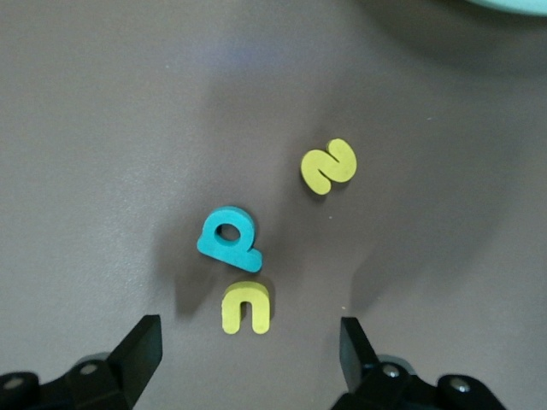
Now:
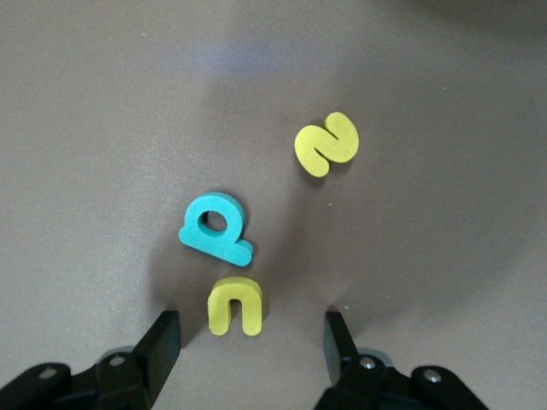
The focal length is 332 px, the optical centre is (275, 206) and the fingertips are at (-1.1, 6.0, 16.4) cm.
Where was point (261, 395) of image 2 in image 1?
[267, 387]
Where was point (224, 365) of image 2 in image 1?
[234, 360]
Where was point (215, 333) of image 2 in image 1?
[228, 332]
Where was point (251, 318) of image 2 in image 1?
[260, 318]
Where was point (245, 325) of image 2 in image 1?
[255, 325]
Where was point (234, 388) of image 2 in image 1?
[243, 381]
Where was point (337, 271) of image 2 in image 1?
[337, 276]
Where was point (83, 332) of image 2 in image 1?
[97, 331]
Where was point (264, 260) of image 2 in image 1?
[271, 266]
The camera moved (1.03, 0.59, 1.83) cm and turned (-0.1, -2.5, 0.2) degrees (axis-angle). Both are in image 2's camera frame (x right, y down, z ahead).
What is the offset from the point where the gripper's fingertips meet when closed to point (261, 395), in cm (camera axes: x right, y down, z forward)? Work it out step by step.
Match in image 1: (267, 387)
Lens distortion: small
Without the rotation = (267, 387) rotated by (0.1, 2.5, -0.2) degrees = (282, 386)
Disparity in x = 282 − 261 = 21 px
Pixels from centre = 282 − 275 = 7 px
Depth = (focal length × move right − pixels from centre × move ahead) / disparity = (332 × 1.03 − 7 × 1.83) / 21 = (341.96 − 12.81) / 21 = 329.15 / 21 = 15.7 cm
Right of the camera ≈ -0.7 cm
Down from the camera ≈ 9.1 cm
From the fingertips = (right, down, depth) − fingertips = (-0.7, 9.1, 15.7) − (-1.1, 6.0, 16.4) = (0.4, 3.1, -0.7) cm
Between the fingers? no
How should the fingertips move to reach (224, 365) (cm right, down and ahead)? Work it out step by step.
Match in image 1: (234, 360)
Lens distortion: small
Without the rotation = (234, 360) rotated by (0.1, 2.5, -0.2) degrees = (249, 359)
Disparity in x = 249 − 224 = 25 px
Pixels from centre = 249 − 275 = -26 px
Depth = (focal length × move right − pixels from centre × move ahead) / disparity = (332 × 1.03 − (-26) × 1.83) / 25 = (341.96 − (-47.58)) / 25 = 389.54 / 25 = 15.6 cm
Right of the camera = (x − centre x) × depth / focal length = (224 − 275) × 15.6 / 332 = -2.4 cm
Down from the camera = (y − centre y) × depth / focal length = (365 − 206) × 15.6 / 332 = 7.5 cm
From the fingertips = (right, down, depth) − fingertips = (-2.4, 7.5, 15.6) − (-1.1, 6.0, 16.4) = (-1.3, 1.5, -0.8) cm
Between the fingers? maybe
